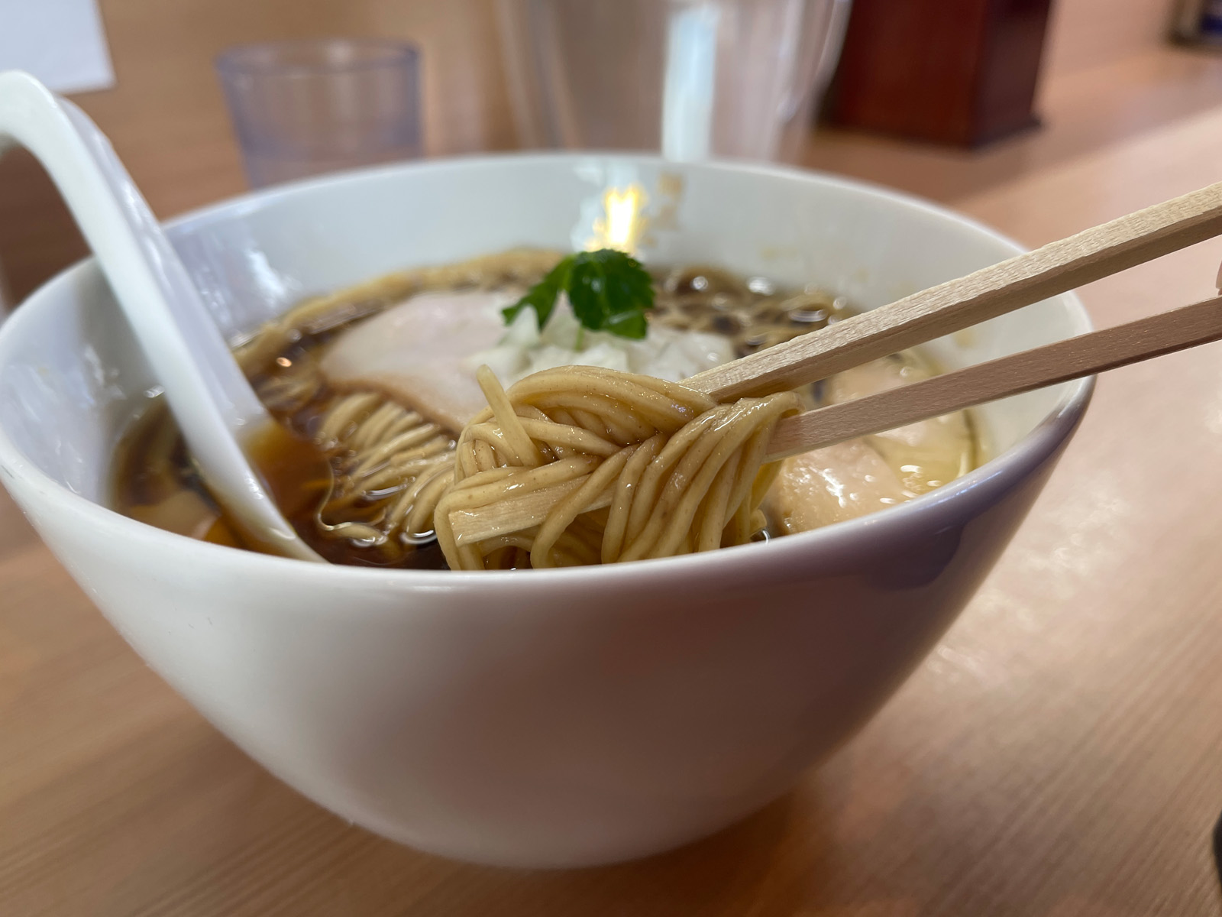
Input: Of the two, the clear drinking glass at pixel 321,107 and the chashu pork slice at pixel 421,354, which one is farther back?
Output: The clear drinking glass.
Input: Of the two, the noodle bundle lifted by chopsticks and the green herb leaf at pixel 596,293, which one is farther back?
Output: The green herb leaf.
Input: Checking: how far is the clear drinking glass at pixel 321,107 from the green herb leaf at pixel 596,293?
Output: 0.184 m.
